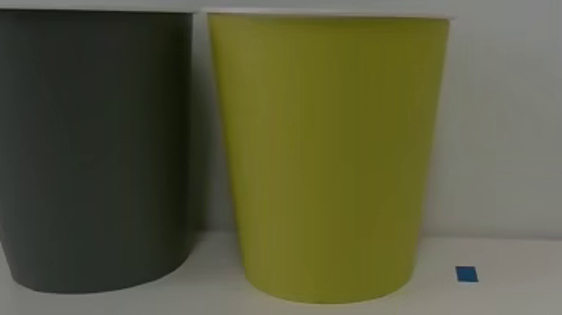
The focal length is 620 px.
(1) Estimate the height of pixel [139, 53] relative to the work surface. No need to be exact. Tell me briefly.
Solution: It's 20 centimetres up.
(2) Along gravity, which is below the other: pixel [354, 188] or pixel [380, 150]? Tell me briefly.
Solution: Pixel [354, 188] is lower.
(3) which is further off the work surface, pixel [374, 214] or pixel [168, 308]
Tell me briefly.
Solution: Pixel [374, 214] is higher.
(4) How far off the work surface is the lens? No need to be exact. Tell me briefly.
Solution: The camera is at 23 centimetres.
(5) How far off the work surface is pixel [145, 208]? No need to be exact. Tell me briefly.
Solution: It's 7 centimetres up.
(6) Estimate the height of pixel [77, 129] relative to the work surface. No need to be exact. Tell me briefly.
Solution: Its height is 14 centimetres.
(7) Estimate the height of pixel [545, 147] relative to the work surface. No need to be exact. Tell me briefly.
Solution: It's 10 centimetres up.
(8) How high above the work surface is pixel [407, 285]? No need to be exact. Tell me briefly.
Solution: Its height is 0 centimetres.
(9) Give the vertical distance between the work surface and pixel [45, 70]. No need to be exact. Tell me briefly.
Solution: It's 18 centimetres up.
